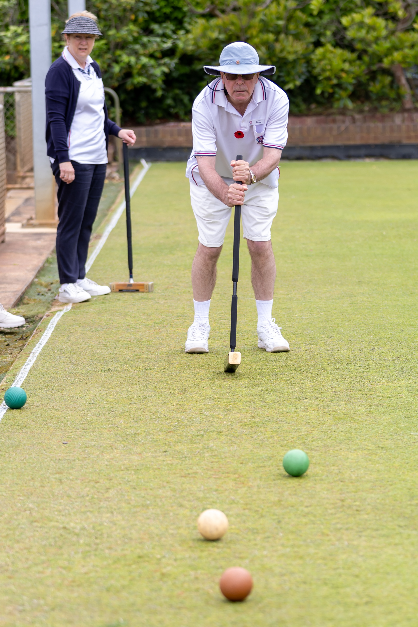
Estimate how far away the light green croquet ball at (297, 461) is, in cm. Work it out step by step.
Edge pixels: (296, 449), (296, 476)
True size ≈ 9.7 cm
Size in the image = 476 - 449 = 27 px
Focal length ≈ 1500 px
Depth = focal length × true size / size in the image = 1500 × 9.7 / 27 = 538.9 cm
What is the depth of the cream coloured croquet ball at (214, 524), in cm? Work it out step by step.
Edge pixels: (197, 524), (228, 524)
True size ≈ 9.6 cm
Size in the image = 228 - 197 = 31 px
Depth = focal length × true size / size in the image = 1500 × 9.6 / 31 = 464.5 cm
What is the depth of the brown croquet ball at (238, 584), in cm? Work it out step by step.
Edge pixels: (236, 566), (236, 601)
True size ≈ 9.1 cm
Size in the image = 601 - 566 = 35 px
Depth = focal length × true size / size in the image = 1500 × 9.1 / 35 = 390.0 cm
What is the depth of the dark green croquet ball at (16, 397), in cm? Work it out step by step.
Edge pixels: (3, 397), (26, 397)
True size ≈ 10.3 cm
Size in the image = 26 - 3 = 23 px
Depth = focal length × true size / size in the image = 1500 × 10.3 / 23 = 671.7 cm
